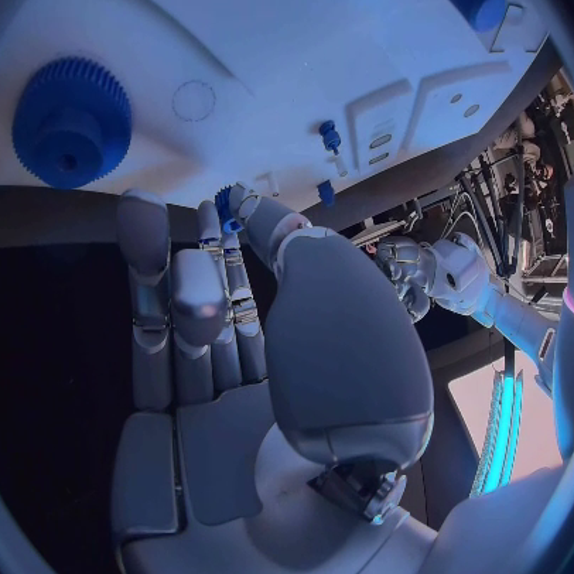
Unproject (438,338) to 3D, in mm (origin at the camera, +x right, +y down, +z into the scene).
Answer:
(2368, 675, 2420)

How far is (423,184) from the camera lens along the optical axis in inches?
15.46

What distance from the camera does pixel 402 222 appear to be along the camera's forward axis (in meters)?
1.348

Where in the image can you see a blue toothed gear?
(71, 119)

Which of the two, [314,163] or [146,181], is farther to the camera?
[314,163]

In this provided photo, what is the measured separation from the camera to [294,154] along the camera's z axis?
155 millimetres

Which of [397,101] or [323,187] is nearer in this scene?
[397,101]

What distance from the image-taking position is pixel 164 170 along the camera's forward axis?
107 millimetres

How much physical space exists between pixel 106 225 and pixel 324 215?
0.377m

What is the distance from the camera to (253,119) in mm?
101

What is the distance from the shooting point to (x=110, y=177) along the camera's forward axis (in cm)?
8.3

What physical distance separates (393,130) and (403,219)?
1.527 metres

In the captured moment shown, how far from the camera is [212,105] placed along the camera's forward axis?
0.079 metres

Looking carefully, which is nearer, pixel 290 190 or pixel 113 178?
pixel 113 178

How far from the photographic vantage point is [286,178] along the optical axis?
19.1cm

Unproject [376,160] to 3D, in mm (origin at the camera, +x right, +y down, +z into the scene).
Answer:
(108, -117, 192)

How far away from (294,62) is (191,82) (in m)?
0.052

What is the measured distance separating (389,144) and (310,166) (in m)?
0.089
